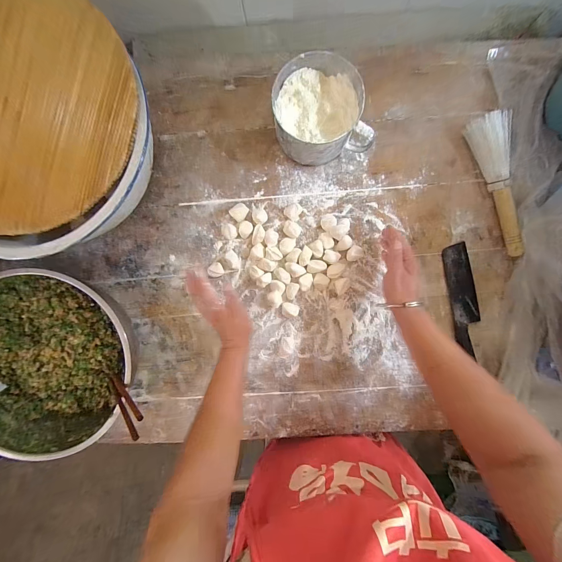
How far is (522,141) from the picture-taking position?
19.11 inches

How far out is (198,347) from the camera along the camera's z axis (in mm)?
528

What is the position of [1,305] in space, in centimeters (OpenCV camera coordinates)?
(-49.7, 4.4, 46.8)

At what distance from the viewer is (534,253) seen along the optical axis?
1.495 ft

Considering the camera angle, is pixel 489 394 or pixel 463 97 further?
pixel 463 97

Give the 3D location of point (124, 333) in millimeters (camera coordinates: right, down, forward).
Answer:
(-255, 86, 429)

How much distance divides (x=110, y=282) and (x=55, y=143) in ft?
0.814

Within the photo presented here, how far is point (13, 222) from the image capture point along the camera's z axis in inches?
15.08

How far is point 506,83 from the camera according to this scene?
48.6 cm

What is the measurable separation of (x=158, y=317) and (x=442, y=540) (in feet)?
1.663

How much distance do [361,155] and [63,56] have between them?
484mm

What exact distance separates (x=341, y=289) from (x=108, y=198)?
412 millimetres

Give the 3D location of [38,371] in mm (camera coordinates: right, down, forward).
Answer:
(-429, 159, 466)

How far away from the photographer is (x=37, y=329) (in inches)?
19.09

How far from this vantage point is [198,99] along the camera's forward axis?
50.9 centimetres

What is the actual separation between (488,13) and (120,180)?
0.813 metres

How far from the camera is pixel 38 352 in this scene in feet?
1.524

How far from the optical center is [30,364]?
1.522ft

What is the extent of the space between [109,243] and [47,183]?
0.507ft

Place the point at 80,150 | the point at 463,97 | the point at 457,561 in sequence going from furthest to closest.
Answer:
the point at 463,97 > the point at 80,150 > the point at 457,561

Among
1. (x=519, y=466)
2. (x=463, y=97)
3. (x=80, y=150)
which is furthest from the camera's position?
(x=463, y=97)

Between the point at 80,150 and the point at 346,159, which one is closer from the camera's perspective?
the point at 80,150

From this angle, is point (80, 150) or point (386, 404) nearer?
point (80, 150)
